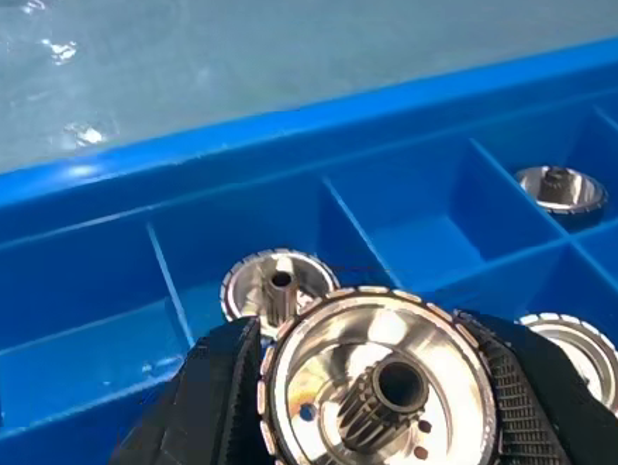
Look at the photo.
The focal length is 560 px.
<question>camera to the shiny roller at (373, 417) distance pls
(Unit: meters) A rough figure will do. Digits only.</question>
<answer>0.08</answer>
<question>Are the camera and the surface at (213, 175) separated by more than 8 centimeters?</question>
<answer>Yes</answer>
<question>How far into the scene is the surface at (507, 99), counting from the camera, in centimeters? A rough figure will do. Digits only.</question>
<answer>19</answer>
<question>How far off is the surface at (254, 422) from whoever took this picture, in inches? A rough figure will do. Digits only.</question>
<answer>3</answer>
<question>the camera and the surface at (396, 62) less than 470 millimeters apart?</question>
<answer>Yes</answer>
